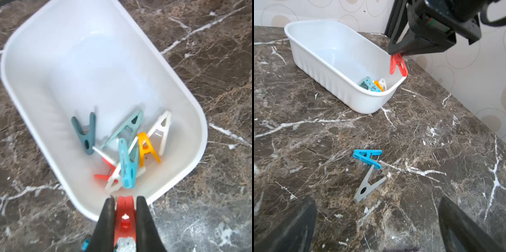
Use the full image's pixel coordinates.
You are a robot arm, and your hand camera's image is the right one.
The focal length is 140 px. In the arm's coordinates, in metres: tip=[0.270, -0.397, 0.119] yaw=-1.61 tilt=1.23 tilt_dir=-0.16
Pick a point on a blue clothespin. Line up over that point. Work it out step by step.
Blue clothespin: pixel (367, 158)
Going straight down, the gripper lands at: (347, 231)
Offset right in the picture ≈ 0.019 m
Offset up in the picture ≈ 0.089 m
Picture right, in the arm's axes = (cos(yaw), sin(yaw)) = (cos(-1.61), sin(-1.61)) = (-0.039, -0.999)
Picture up, in the arm's axes = (-sin(yaw), cos(yaw)) = (0.999, -0.039)
Move = offset right * picture right + offset up * picture up = 0.019 * (-0.039, -0.999) + 0.089 * (0.999, -0.039) = (0.088, -0.022) m
Goal = tip + move = (0.270, -0.397) + (0.088, -0.022) = (0.358, -0.419) m
Length of the move = sqrt(0.088^2 + (-0.022)^2) = 0.091 m
Already lined up (within 0.02 m)? 0.091 >= 0.02, so no
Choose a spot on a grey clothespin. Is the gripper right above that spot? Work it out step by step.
Grey clothespin: pixel (366, 187)
Going straight down, the gripper lands at: (347, 231)
Offset right in the picture ≈ 0.018 m
Offset up in the picture ≈ 0.047 m
Picture right, in the arm's axes = (cos(yaw), sin(yaw)) = (cos(-1.61), sin(-1.61)) = (-0.039, -0.999)
Picture up, in the arm's axes = (-sin(yaw), cos(yaw)) = (0.999, -0.039)
Move = offset right * picture right + offset up * picture up = 0.018 * (-0.039, -0.999) + 0.047 * (0.999, -0.039) = (0.046, -0.020) m
Goal = tip + move = (0.270, -0.397) + (0.046, -0.020) = (0.316, -0.417) m
Length of the move = sqrt(0.046^2 + (-0.020)^2) = 0.050 m
Lined up (within 0.02 m)? 0.050 >= 0.02, so no
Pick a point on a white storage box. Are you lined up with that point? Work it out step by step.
White storage box: pixel (318, 65)
Going straight down, the gripper lands at: (347, 231)
Offset right in the picture ≈ -0.093 m
Offset up in the picture ≈ 0.222 m
Picture right, in the arm's axes = (cos(yaw), sin(yaw)) = (cos(-1.61), sin(-1.61)) = (-0.039, -0.999)
Picture up, in the arm's axes = (-sin(yaw), cos(yaw)) = (0.999, -0.039)
Move = offset right * picture right + offset up * picture up = -0.093 * (-0.039, -0.999) + 0.222 * (0.999, -0.039) = (0.225, 0.084) m
Goal = tip + move = (0.270, -0.397) + (0.225, 0.084) = (0.495, -0.313) m
Length of the move = sqrt(0.225^2 + 0.084^2) = 0.240 m
Lined up (within 0.02 m)? 0.240 >= 0.02, so no
